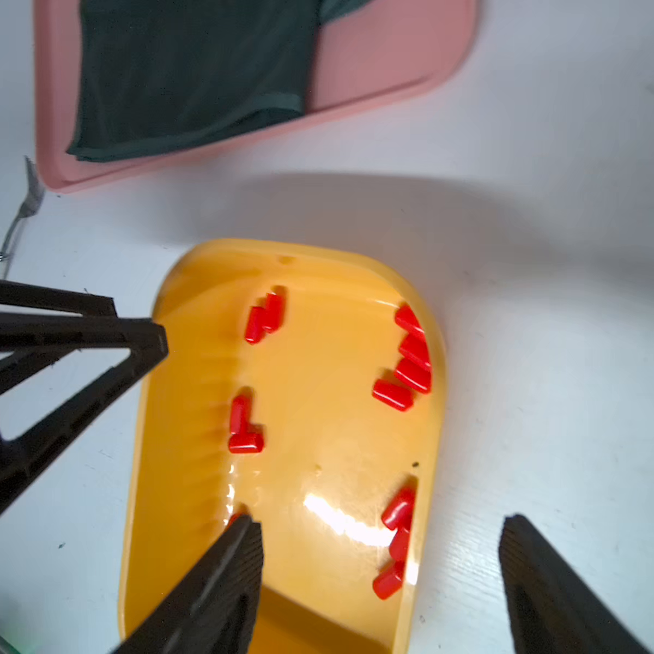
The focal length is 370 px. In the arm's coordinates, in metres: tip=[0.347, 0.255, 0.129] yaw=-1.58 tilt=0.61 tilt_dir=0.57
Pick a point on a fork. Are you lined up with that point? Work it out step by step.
Fork: at (25, 210)
Going straight down, the gripper lands at: (451, 429)
Error right in the image ≈ -0.395 m
Error up in the image ≈ 0.156 m
Image right, in the arm's axes = (cos(yaw), sin(yaw)) = (cos(-1.58), sin(-1.58)) = (-0.009, -1.000)
Image up, in the arm's axes = (-sin(yaw), cos(yaw)) = (1.000, -0.009)
Move = error right * image right + error up * image up = -0.395 * (-0.009, -1.000) + 0.156 * (1.000, -0.009) = (0.160, 0.394) m
Goal = tip + move = (0.347, 0.255) + (0.160, 0.394) = (0.507, 0.649) m
Length of the move = sqrt(0.160^2 + 0.394^2) = 0.425 m
Lined up (within 0.02 m)? 0.425 >= 0.02, so no
